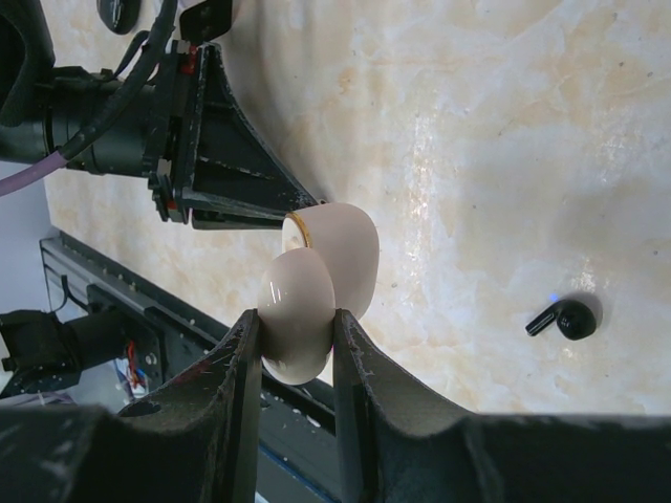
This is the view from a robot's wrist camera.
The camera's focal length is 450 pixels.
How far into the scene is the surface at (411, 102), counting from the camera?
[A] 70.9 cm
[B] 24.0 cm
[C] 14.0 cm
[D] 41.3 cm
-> [B]
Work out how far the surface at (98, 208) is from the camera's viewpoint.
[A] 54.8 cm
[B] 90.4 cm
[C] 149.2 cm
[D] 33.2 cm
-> [A]
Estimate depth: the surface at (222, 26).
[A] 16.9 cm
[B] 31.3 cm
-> [B]
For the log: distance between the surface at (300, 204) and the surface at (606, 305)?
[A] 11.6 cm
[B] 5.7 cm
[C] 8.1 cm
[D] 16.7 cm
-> [D]
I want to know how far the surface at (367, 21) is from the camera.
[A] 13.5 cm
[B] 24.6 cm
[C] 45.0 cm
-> [B]
